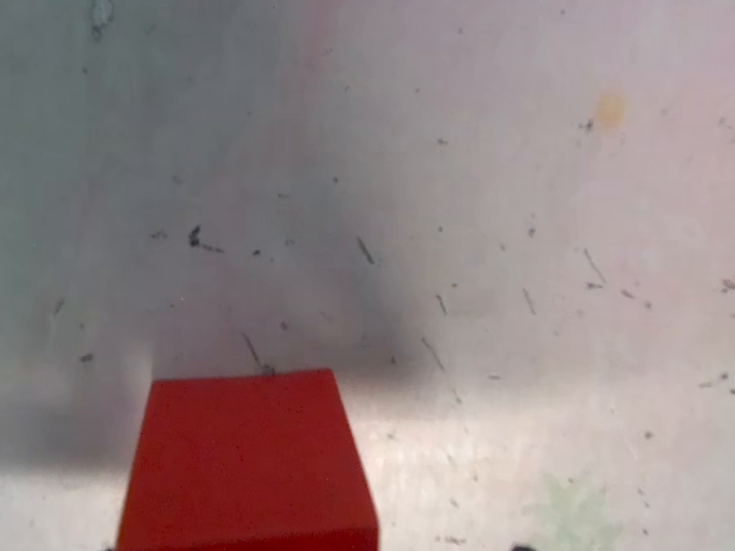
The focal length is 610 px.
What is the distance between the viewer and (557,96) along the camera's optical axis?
10.2 centimetres

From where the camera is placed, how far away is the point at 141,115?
0.09m

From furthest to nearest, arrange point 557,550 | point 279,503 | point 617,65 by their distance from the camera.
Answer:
point 557,550 → point 617,65 → point 279,503

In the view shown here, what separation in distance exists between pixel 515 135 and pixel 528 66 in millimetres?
10

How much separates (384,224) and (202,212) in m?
0.03

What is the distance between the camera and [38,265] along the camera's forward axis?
0.09 m

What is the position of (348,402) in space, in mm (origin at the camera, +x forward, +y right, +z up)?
(112, -4, -21)

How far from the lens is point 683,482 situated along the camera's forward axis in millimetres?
133

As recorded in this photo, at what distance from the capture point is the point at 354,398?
4.41 inches

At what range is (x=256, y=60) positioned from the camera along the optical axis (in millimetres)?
90

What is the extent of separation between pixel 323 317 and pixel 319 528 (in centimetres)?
3.6

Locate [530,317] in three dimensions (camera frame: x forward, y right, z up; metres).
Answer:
(0.114, 0.028, -0.007)

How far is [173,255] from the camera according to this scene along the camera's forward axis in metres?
0.10

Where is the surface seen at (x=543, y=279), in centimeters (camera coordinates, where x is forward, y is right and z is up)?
(11.2, 3.0, 0.0)

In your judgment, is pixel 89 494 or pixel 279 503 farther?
pixel 89 494

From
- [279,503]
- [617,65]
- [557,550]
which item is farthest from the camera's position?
[557,550]

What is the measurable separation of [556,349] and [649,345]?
18 mm

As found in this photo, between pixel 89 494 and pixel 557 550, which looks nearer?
pixel 89 494

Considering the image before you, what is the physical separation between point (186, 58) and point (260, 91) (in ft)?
0.04

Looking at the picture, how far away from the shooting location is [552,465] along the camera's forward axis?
0.12 m

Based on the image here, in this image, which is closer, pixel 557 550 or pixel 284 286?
pixel 284 286

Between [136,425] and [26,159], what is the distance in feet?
0.15

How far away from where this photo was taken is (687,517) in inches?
5.36
